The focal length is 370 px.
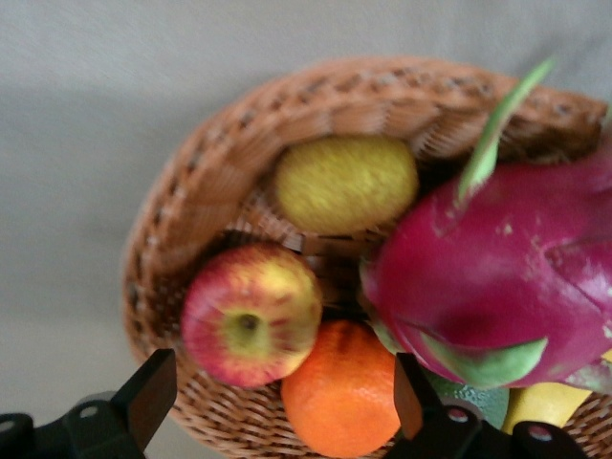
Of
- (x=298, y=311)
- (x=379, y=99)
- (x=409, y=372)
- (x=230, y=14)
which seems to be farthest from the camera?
(x=230, y=14)

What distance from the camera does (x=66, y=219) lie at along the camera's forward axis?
0.750ft

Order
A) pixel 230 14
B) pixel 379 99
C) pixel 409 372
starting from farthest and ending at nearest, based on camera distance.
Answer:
pixel 230 14, pixel 379 99, pixel 409 372

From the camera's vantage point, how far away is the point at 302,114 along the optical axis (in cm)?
15.2

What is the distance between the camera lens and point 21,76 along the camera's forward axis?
20.1 cm

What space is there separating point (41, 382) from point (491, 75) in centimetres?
34.2

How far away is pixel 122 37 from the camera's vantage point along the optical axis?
0.197 m

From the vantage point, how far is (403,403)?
13.5 cm

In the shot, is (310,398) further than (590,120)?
Yes

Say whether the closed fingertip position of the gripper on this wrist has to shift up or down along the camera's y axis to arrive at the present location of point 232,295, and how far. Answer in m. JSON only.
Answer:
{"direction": "up", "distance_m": 0.034}

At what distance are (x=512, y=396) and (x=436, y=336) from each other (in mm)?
124

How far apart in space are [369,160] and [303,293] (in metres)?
0.069

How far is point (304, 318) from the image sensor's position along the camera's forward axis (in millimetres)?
176

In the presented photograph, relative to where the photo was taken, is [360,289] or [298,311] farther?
[360,289]

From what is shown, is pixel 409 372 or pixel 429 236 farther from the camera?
pixel 429 236

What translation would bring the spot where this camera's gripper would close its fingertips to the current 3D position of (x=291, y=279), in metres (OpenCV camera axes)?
(0.002, -0.041, 0.011)

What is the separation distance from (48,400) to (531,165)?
0.346m

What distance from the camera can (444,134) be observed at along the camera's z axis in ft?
0.600

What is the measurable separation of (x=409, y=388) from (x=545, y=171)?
0.329 ft

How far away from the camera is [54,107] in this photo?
0.207 meters

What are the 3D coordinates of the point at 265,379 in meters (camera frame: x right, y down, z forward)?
(-0.021, 0.071, 0.181)

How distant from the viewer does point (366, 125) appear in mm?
171

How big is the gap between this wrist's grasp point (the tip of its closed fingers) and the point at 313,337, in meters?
0.024

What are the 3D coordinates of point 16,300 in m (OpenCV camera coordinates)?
(-0.195, 0.045, 0.246)

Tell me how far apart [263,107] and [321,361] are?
0.128 meters

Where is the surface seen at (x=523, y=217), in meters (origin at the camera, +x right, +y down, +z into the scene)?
(0.077, -0.006, 0.132)

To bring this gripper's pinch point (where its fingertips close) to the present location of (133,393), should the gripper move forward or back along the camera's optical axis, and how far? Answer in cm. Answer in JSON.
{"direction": "back", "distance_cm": 4.9}
